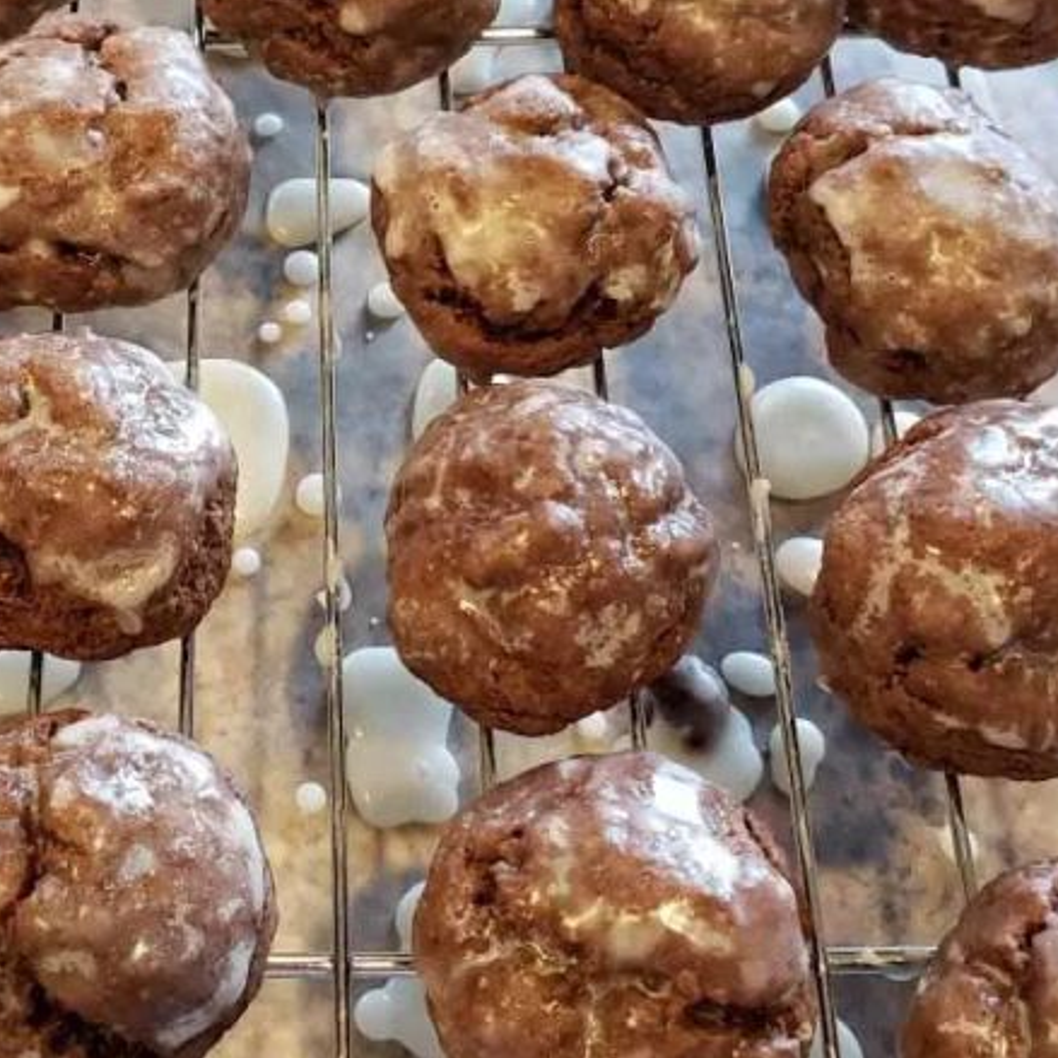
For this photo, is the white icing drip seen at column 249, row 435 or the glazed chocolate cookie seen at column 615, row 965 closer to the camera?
The glazed chocolate cookie, by the look of it.
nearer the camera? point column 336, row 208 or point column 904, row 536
Pretty sure it's point column 904, row 536.
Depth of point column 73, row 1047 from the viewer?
It's about 34.2 cm away.
